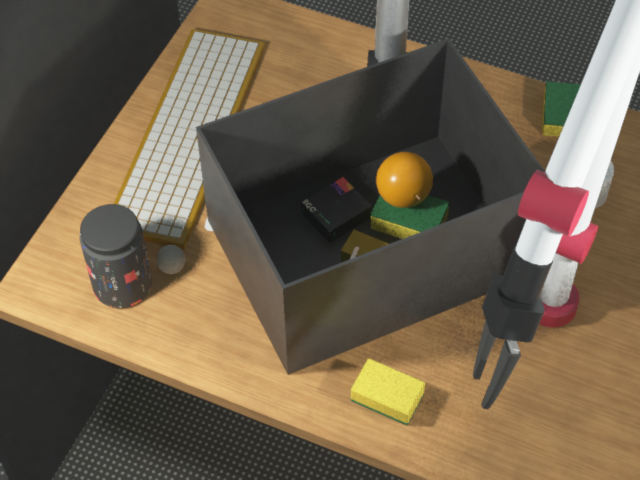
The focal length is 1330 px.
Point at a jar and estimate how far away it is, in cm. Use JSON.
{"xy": [115, 255], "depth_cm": 183.7}
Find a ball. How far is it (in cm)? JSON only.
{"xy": [170, 259], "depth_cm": 194.6}
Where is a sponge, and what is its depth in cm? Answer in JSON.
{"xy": [387, 391], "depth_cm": 182.0}
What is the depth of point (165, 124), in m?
2.130
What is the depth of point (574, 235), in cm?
176.3
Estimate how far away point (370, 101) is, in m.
1.977
